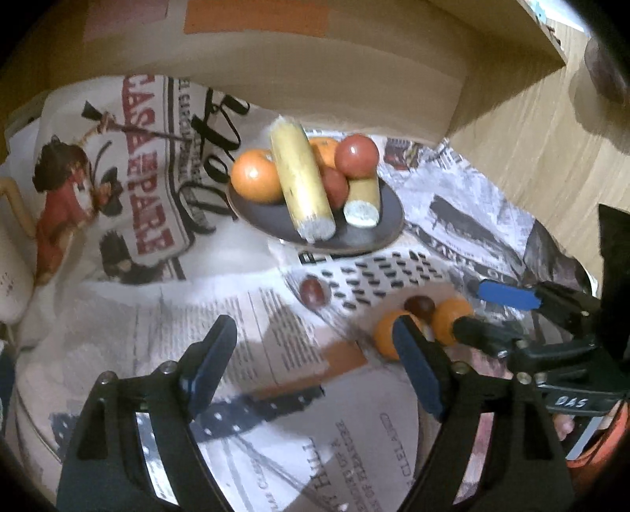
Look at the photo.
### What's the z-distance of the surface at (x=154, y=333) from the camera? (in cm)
13.1 centimeters

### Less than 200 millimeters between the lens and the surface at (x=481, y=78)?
no

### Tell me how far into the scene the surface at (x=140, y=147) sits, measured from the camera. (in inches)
7.7 inches

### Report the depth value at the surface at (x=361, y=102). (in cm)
35.7 centimeters

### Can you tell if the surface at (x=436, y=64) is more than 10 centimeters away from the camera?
yes

